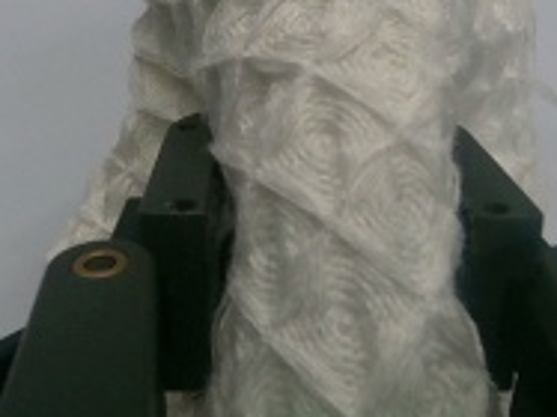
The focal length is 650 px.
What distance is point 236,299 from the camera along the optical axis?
7.8cm

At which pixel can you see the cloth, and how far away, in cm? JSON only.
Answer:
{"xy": [338, 192], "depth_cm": 7.5}

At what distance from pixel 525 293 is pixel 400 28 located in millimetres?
36

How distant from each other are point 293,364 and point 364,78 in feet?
0.114

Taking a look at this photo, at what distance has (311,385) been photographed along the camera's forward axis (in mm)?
71

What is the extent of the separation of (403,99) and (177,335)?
0.041 m

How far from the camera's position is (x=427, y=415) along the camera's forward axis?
0.241 feet

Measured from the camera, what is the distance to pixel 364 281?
7.4 centimetres

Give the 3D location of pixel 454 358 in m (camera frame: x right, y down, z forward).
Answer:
(0.020, 0.017, 0.076)

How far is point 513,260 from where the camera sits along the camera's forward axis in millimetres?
81

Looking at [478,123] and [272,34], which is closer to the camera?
[272,34]

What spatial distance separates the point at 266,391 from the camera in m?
0.075

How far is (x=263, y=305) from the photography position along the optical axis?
0.076 metres

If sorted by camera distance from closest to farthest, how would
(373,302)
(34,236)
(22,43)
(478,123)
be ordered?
1. (373,302)
2. (478,123)
3. (34,236)
4. (22,43)

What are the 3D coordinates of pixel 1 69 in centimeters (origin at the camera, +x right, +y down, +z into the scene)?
(-8.8, -4.4, 20.1)

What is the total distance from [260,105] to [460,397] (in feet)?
0.137

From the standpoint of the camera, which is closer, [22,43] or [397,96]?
[397,96]

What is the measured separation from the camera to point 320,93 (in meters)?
0.078
